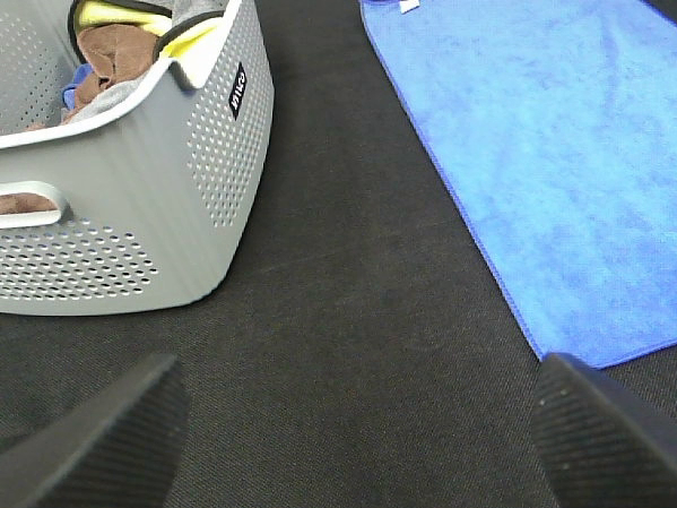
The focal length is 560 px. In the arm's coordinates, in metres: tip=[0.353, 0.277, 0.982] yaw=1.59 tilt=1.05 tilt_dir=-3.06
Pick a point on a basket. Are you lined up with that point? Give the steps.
Basket: pixel (148, 216)
Going straight down, the gripper lands: below the image
Gap right in the image ≈ -0.153 m
Gap up in the image ≈ 0.200 m
Image right, in the arm's axes = (cos(yaw), sin(yaw)) = (cos(1.59), sin(1.59)) = (-0.019, 1.000)
Image up, in the arm's axes = (-sin(yaw), cos(yaw)) = (-1.000, -0.019)
Move = gap right × image right + gap up × image up = -0.153 × (-0.019, 1.000) + 0.200 × (-1.000, -0.019) = (-0.197, -0.157) m
Target = tip + move = (0.353, 0.277) + (-0.197, -0.157) = (0.156, 0.120) m
Length of the move = √((-0.197)² + (-0.157)²) = 0.252 m
Lined up (within 0.02 m)? 0.252 ≥ 0.02, so no
